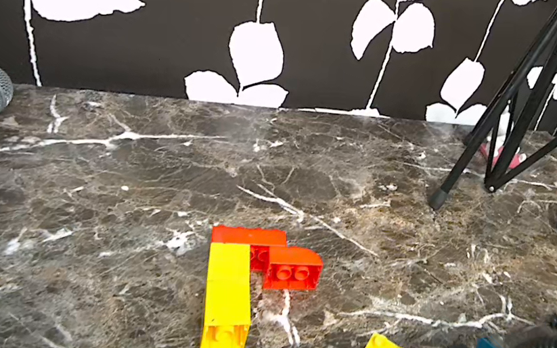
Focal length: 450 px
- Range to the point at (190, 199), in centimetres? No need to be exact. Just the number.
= 51
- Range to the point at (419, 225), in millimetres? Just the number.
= 538
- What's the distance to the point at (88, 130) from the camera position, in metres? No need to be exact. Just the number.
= 0.57
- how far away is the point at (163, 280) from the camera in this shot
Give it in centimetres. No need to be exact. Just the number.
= 43
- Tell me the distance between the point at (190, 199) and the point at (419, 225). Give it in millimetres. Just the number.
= 256
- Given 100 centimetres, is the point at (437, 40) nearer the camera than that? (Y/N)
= Y.
